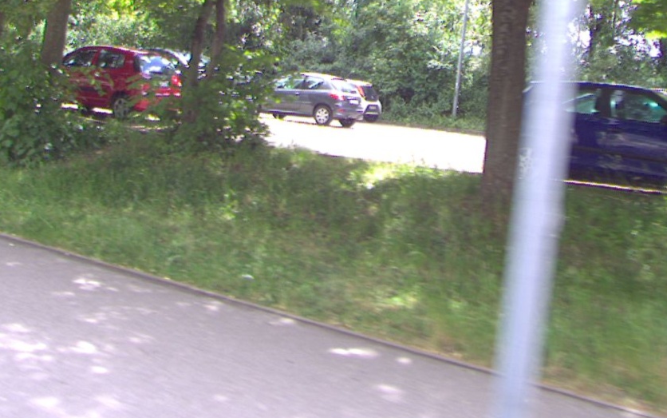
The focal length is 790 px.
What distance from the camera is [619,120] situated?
35.6 ft

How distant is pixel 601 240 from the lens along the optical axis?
786cm

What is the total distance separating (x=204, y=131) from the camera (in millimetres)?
11918

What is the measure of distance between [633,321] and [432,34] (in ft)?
83.4

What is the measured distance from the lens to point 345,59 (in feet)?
105

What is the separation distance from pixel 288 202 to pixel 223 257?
2.70m

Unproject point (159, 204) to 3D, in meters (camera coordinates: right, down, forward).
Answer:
(-2.10, -0.06, 9.46)

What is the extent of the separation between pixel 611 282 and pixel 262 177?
16.2 ft

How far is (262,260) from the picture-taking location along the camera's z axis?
288 inches

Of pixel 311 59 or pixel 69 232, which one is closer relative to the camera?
pixel 69 232

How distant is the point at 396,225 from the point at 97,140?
259 inches

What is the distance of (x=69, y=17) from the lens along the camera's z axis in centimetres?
1310

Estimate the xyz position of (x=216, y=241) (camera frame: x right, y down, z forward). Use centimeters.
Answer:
(-114, 30, 767)

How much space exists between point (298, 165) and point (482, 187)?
2.96 metres

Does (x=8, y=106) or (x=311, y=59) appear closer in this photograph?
(x=8, y=106)

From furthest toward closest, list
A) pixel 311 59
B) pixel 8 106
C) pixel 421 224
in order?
pixel 311 59 → pixel 8 106 → pixel 421 224

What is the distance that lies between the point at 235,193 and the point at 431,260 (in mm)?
3066

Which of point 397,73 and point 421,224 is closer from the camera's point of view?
point 421,224

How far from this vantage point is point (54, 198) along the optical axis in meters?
9.18

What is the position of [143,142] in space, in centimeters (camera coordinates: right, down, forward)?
(-301, -102, 1237)

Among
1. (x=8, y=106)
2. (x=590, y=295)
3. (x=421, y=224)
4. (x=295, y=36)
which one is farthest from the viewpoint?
(x=295, y=36)

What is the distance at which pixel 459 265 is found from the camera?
7.48 meters

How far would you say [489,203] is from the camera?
8.75 metres
